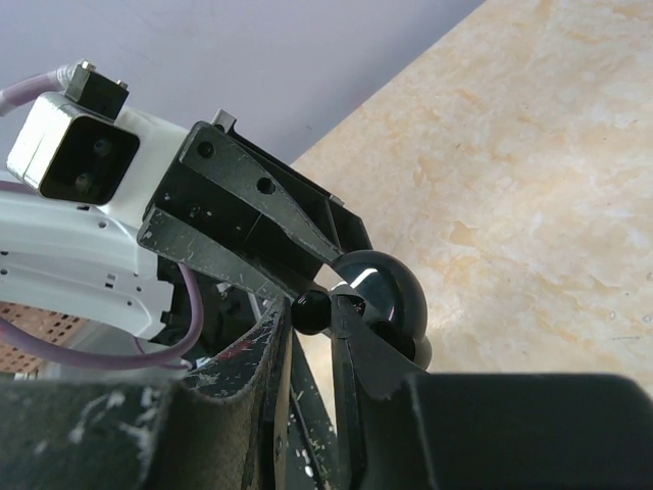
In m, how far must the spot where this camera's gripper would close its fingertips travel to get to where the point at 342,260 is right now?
0.025

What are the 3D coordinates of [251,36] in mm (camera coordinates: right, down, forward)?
(-113, -319, 597)

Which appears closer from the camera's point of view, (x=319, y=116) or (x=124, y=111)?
(x=124, y=111)

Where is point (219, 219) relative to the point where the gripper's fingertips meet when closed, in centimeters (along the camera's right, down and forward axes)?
(-5.2, -3.5, 5.9)

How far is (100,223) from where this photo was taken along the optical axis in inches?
12.05

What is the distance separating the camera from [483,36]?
23.54 inches

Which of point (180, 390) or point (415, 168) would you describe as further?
point (415, 168)

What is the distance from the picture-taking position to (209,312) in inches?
18.95

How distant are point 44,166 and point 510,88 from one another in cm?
54.1

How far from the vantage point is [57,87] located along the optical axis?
7.29 inches

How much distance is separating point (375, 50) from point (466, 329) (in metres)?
0.504

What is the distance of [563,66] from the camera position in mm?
496

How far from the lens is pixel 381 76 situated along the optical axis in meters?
0.715

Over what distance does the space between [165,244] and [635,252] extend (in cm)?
39.8

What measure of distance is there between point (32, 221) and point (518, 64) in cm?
58.4

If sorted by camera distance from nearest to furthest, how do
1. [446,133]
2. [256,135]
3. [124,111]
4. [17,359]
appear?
[124,111] → [446,133] → [256,135] → [17,359]

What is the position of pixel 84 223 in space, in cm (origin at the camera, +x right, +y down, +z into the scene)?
(-18.5, -1.9, 30.3)

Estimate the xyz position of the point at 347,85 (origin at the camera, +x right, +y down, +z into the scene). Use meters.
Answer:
(0.037, -0.288, 0.705)

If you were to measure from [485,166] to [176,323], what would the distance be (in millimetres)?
406

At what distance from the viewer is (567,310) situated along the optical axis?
37.0cm

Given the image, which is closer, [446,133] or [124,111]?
[124,111]

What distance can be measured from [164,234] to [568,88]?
1.658 feet

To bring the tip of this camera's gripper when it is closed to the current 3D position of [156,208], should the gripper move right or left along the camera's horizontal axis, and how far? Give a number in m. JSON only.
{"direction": "left", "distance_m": 0.077}

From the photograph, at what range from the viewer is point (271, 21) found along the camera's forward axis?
1.947ft

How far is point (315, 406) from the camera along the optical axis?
0.469 metres

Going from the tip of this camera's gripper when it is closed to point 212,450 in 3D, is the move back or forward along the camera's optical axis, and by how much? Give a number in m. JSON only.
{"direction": "back", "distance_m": 0.107}

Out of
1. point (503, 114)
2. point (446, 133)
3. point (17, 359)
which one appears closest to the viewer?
point (503, 114)
